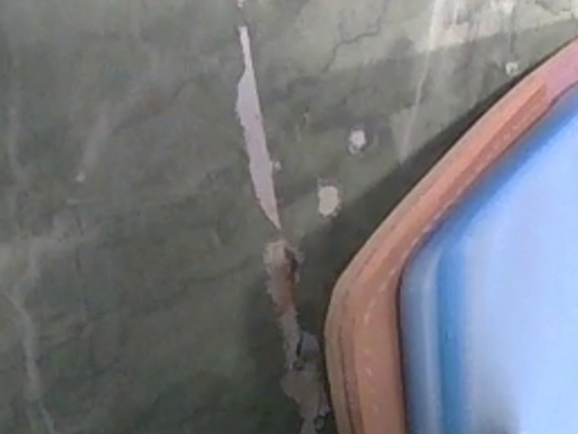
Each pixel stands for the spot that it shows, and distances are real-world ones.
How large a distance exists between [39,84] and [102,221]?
1.7 centimetres

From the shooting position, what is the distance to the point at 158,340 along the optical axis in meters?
0.13

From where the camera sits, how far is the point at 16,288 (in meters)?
0.12

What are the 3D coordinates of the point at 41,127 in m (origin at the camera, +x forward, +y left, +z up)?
(0.113, 0.026, 0.009)

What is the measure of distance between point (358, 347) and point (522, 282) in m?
0.03

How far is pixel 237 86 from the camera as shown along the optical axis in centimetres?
12.3

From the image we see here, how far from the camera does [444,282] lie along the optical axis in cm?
12.9

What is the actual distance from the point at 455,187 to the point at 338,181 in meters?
0.02

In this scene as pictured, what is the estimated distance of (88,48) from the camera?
4.47 inches

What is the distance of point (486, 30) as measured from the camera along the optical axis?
0.464 feet

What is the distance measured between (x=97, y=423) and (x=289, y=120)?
0.04 m

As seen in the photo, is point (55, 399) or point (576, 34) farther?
point (576, 34)

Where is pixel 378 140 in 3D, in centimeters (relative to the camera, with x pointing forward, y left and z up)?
(13.6, -1.3, 1.0)

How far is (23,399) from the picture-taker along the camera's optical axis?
119mm

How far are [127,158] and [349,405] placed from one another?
43 millimetres

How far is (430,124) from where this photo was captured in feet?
0.46

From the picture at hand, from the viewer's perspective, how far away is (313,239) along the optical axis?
0.14 m

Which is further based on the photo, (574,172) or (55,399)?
(574,172)

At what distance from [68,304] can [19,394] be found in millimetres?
12

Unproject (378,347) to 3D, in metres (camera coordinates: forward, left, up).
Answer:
(0.129, -0.012, -0.017)
